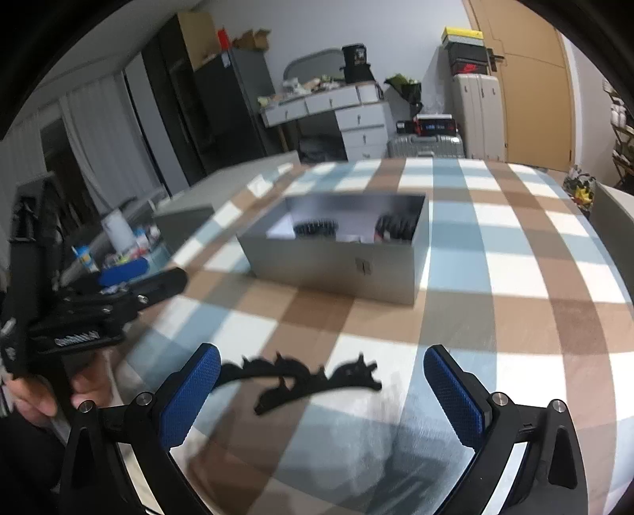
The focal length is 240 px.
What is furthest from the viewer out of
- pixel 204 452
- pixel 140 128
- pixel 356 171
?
pixel 140 128

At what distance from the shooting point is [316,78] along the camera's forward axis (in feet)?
4.750

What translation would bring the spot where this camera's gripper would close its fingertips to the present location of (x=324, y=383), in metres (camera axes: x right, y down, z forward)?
(0.000, 0.042, 0.036)

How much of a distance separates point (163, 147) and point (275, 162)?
2692 mm

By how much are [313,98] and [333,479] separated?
1895mm

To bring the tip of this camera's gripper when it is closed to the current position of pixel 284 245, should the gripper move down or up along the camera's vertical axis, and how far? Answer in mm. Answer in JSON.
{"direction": "up", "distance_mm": 64}

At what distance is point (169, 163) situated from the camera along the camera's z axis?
7.693 ft

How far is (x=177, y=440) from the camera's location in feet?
0.190

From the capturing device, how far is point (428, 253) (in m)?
0.245

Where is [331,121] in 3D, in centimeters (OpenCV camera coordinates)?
(7.4, -135.5, 185.7)

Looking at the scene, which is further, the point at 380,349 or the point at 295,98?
the point at 295,98

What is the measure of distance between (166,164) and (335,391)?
332.4 cm

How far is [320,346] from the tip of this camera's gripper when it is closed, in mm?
67

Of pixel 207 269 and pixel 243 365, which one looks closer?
pixel 243 365

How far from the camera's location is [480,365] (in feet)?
0.455

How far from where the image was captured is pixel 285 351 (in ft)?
0.645

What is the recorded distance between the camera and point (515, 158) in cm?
142.9

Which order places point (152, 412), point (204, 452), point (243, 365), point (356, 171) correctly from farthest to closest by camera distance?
point (356, 171), point (243, 365), point (204, 452), point (152, 412)

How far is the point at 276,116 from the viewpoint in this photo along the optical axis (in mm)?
1614

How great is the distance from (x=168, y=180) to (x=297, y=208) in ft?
10.555

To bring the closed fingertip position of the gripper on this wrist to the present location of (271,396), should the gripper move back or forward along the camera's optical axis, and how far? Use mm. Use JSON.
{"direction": "forward", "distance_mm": 36}

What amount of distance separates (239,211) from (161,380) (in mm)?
394

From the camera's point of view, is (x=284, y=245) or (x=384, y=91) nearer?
(x=284, y=245)

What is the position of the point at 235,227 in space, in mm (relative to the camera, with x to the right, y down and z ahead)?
(-168, -90, 440)

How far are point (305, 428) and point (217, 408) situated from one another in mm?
77

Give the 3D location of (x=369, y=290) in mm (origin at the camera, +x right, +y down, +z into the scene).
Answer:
(40, 14, 208)

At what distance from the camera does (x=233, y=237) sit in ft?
1.332
